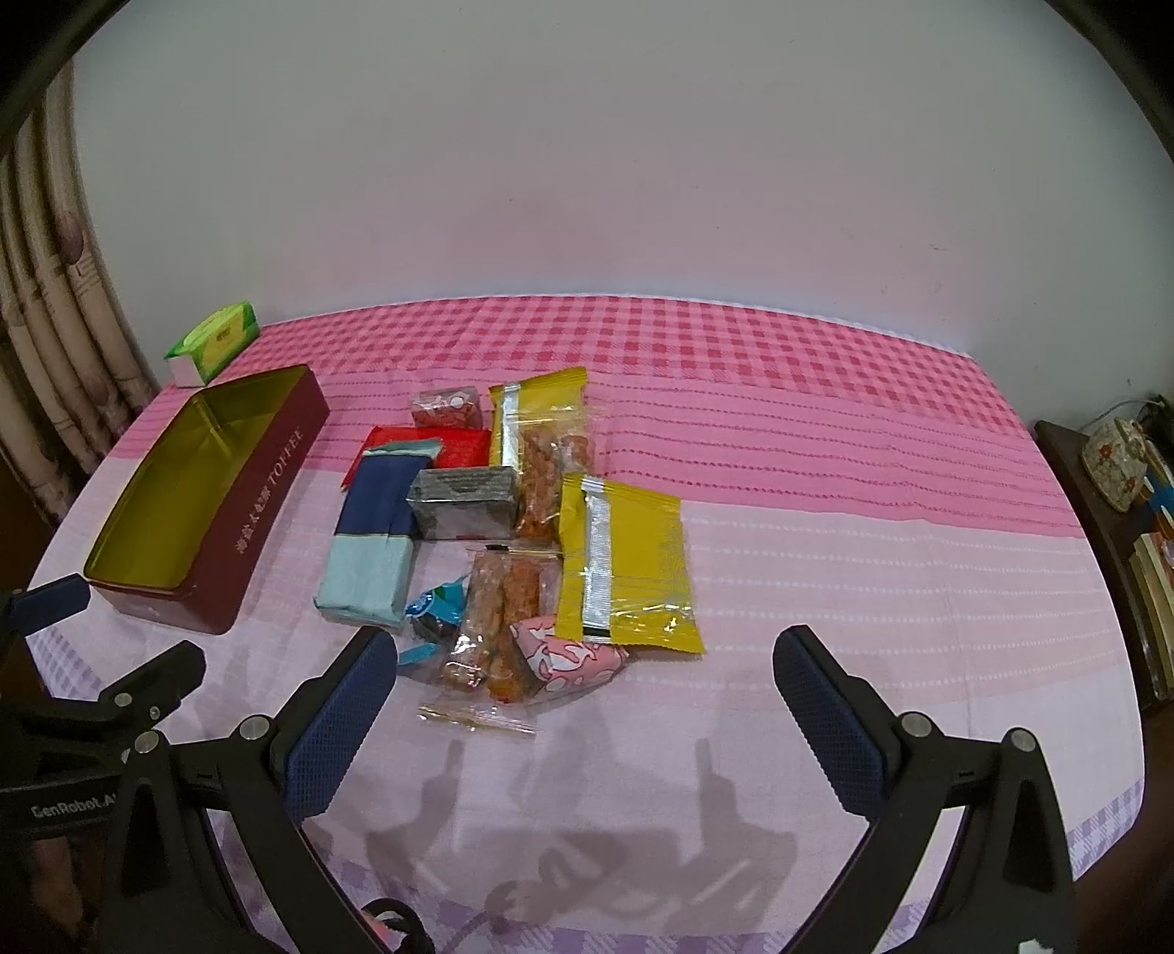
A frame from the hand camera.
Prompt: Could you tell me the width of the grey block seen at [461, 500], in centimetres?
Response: 4.0

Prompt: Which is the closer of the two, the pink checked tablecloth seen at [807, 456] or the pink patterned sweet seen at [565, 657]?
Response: pink patterned sweet

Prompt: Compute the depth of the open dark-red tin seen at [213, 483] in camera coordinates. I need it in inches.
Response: 11.9

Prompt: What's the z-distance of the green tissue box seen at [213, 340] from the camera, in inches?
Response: 16.9

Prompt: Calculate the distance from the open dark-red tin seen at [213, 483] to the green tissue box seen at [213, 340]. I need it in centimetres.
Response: 28.9

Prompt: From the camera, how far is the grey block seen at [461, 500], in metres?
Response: 0.233

